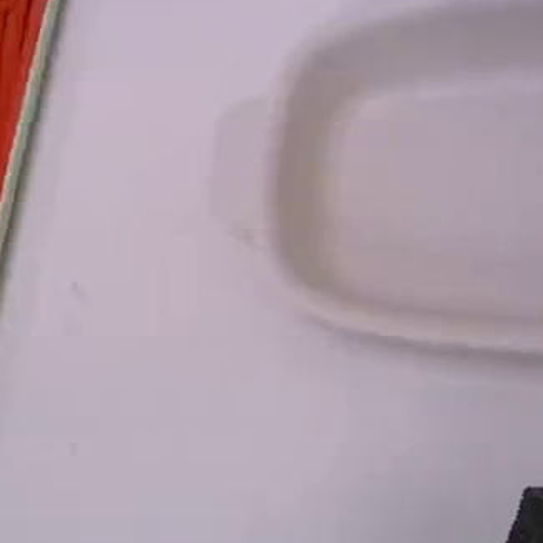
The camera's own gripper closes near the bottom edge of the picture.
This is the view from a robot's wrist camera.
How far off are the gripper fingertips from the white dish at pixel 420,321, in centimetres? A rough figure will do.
17

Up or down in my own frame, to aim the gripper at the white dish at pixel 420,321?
down

